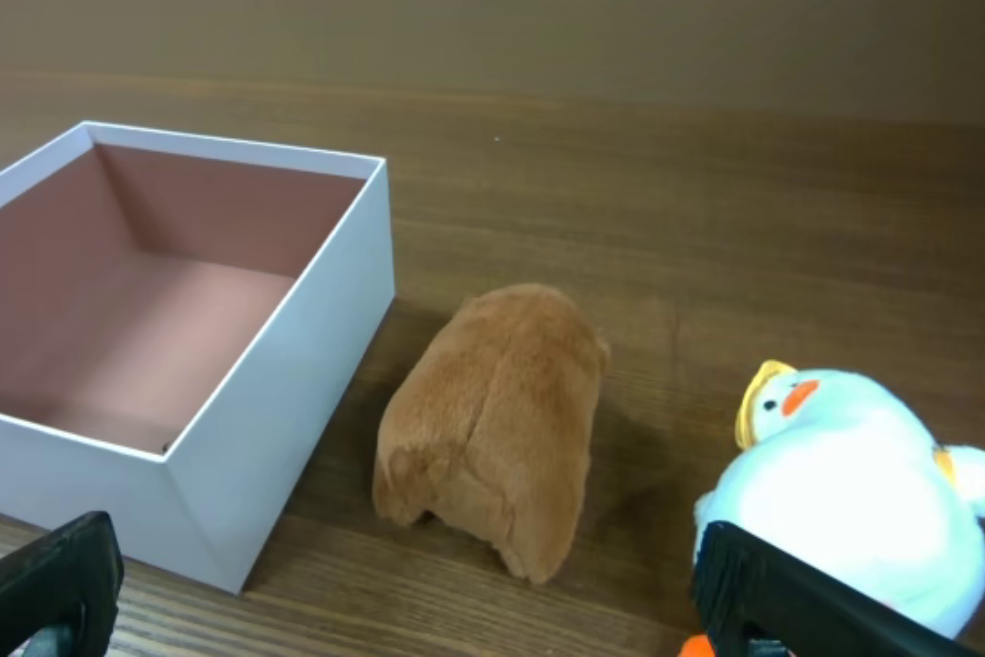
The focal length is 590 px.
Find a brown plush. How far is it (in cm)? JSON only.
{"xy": [486, 429], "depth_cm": 19.5}
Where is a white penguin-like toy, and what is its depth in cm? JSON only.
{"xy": [867, 499], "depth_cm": 17.0}
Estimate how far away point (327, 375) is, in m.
0.28
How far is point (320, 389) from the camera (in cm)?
27.1
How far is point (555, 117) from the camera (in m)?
0.54
